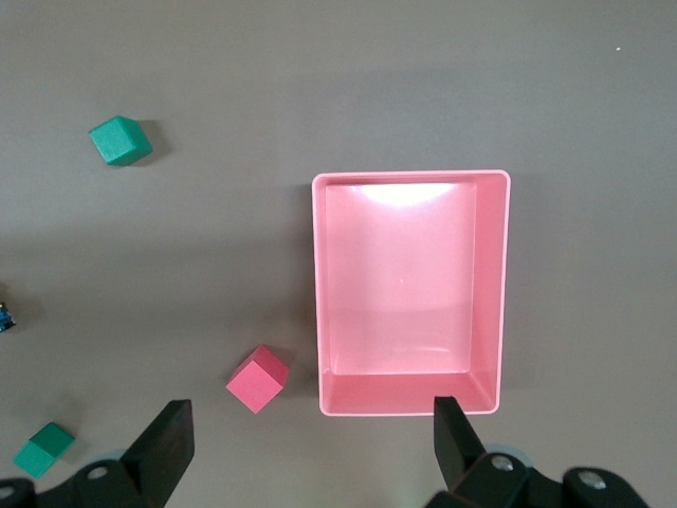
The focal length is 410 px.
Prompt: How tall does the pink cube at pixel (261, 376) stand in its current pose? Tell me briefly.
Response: I'd say 6.1 cm.

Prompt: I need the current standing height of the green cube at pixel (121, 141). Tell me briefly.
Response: Its top is 5.0 cm up.

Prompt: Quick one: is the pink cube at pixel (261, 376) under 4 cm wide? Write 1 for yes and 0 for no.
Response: 0

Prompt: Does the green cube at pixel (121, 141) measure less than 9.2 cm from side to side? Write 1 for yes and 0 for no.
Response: 1

